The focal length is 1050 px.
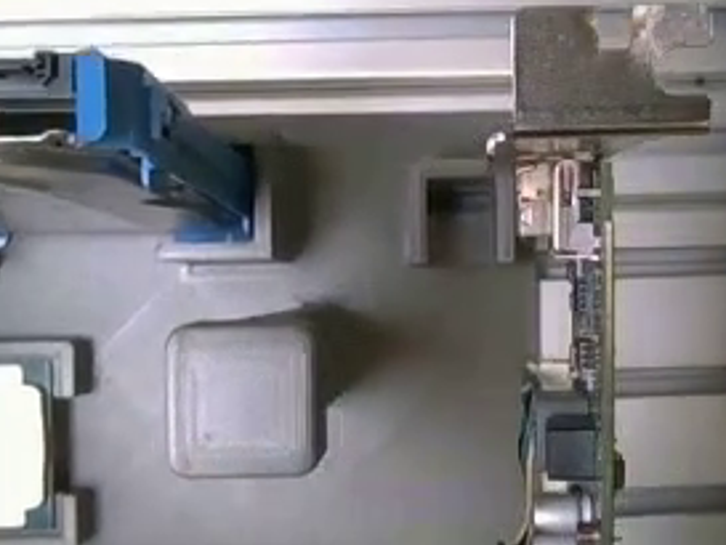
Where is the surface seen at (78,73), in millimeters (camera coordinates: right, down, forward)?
(-47, -33, 182)

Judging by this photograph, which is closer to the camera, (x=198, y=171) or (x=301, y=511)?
(x=198, y=171)

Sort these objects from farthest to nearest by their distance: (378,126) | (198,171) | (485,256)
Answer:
(378,126) > (485,256) > (198,171)

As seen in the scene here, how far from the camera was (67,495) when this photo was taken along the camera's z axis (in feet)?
1.090

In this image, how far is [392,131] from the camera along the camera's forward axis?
0.342 meters

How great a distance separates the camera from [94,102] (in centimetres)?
18.1

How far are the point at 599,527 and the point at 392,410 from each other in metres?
0.213

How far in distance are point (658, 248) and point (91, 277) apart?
7.26 inches

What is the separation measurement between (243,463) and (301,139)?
0.539 ft

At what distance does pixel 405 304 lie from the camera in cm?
34.1

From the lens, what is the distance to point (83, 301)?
1.133ft

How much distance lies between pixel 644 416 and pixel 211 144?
17.2 centimetres

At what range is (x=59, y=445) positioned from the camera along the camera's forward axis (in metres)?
0.343

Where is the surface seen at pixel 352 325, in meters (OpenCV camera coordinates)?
(-0.003, 0.017, 0.341)

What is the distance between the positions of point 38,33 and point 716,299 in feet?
0.788

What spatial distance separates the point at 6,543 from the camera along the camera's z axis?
33.2cm

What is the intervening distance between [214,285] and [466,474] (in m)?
0.102

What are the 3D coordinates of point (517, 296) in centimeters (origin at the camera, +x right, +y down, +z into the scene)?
(5.1, 0.8, 33.9)

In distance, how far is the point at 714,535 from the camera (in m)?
0.337

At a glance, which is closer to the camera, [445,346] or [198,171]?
[198,171]

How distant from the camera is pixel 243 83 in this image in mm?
350

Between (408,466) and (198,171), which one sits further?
(408,466)

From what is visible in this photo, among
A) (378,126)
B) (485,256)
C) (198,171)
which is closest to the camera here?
(198,171)
